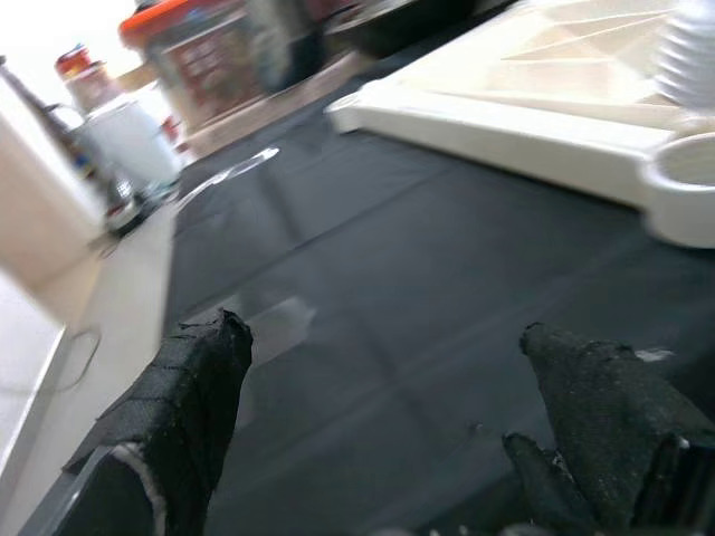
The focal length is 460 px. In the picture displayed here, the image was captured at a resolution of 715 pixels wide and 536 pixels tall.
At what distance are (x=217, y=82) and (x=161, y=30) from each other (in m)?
0.161

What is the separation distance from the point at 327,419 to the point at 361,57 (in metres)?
0.953

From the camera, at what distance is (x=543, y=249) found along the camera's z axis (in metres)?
0.281

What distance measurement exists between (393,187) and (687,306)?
0.910 feet

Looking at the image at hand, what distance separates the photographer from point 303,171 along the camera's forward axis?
57.6 centimetres

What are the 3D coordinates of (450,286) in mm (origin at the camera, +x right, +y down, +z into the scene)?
(55, 12, 286)

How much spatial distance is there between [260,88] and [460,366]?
1.107 metres

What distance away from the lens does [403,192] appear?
42.0 cm

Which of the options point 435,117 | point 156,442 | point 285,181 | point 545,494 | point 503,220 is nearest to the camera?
point 156,442

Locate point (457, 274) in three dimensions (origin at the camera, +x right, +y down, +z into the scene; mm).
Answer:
(61, 4, 294)

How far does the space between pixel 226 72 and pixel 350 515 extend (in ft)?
3.840

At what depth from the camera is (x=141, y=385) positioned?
0.072 metres

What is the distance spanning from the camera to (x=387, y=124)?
1.848ft

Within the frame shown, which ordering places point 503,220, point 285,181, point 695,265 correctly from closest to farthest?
point 695,265 < point 503,220 < point 285,181

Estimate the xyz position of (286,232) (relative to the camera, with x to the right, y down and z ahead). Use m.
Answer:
(-0.074, -0.034, 0.446)

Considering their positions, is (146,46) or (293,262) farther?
(146,46)

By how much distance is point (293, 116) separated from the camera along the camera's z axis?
0.846m

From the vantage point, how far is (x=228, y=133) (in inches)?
45.96

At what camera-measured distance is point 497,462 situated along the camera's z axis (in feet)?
0.598

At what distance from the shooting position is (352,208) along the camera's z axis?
0.435m

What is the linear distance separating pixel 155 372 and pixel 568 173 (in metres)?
0.319

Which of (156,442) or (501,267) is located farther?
(501,267)

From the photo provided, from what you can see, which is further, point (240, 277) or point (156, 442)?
point (240, 277)
